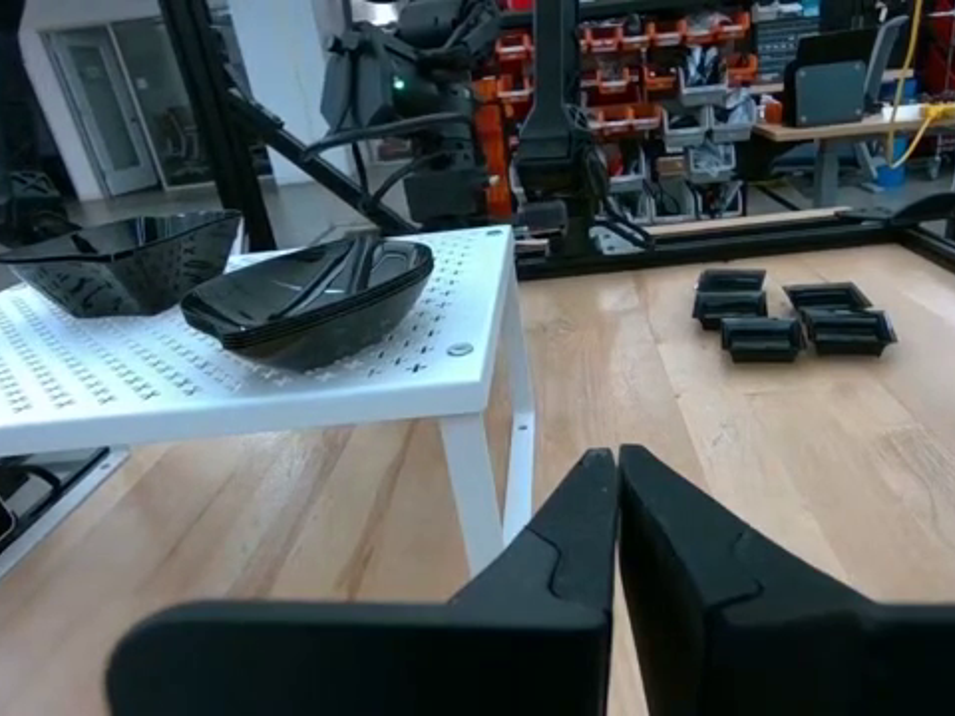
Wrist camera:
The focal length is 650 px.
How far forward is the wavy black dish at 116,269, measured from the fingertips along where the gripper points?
20.6 cm
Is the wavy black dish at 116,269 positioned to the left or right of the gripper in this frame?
left
